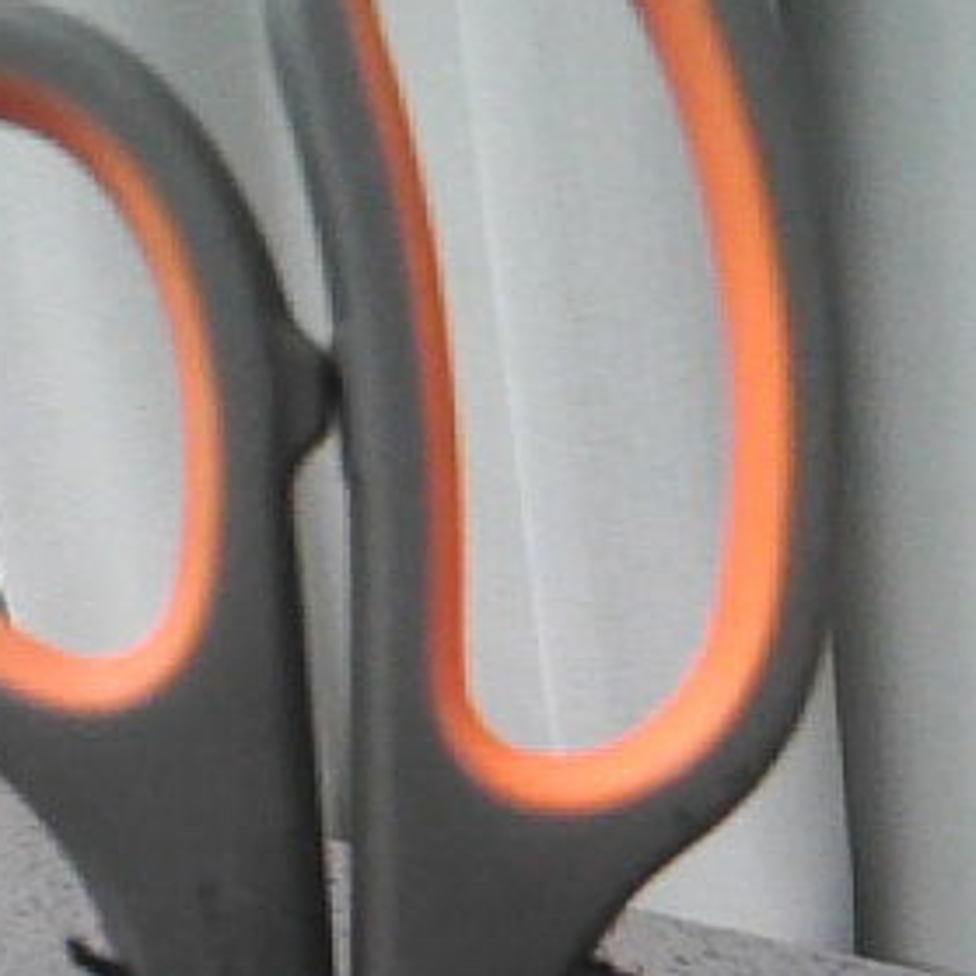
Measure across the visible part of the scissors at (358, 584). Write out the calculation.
Actual span ≈ 6.1 cm
Endpoints: (16, 788), (820, 311)
Apparent span = √((820 - 16)² + (788 - 311)²) = 935 px
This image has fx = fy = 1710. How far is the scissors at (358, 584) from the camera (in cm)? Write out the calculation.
Distance = focal length · actual span / apparent span = 1710 · 6.1 / 935 = 11.2 cm
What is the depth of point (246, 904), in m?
0.112
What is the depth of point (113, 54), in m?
0.111
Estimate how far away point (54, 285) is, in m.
0.460
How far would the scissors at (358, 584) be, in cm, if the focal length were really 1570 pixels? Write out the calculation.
Distance = focal length · actual span / apparent span = 1570 · 6.1 / 935 = 10.2 cm
